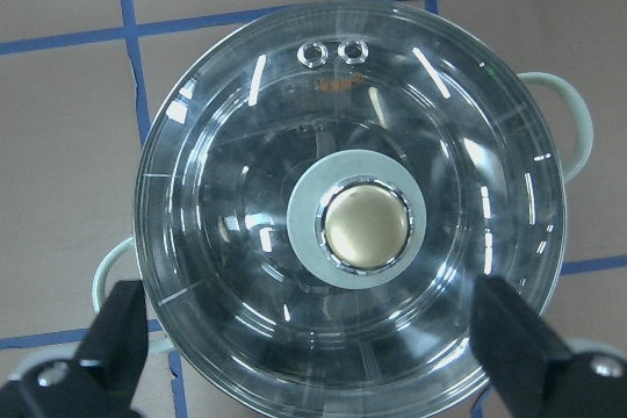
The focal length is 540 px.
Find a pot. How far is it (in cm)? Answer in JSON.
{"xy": [347, 163], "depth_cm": 26.5}
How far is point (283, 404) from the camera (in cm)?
30.7
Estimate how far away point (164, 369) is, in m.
0.445
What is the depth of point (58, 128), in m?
0.439
